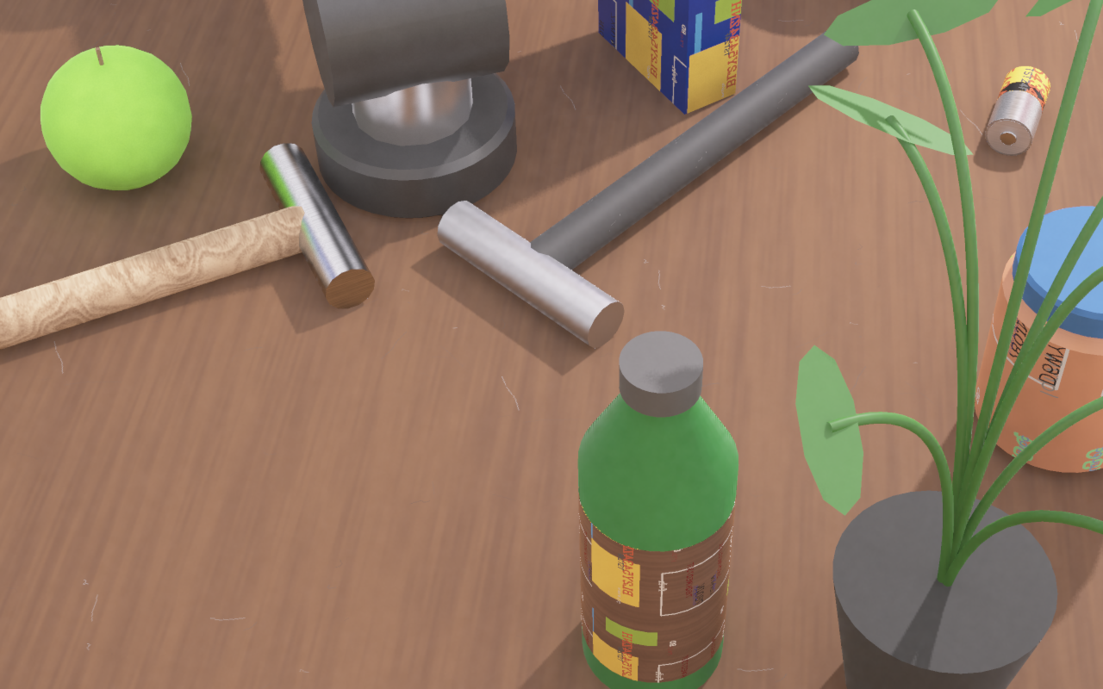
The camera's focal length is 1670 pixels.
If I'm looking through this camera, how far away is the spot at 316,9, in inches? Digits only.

33.0

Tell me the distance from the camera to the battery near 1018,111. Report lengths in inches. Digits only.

36.3

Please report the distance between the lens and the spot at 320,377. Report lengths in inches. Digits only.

32.9

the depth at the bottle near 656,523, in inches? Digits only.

24.2

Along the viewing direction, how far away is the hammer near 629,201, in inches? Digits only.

34.9

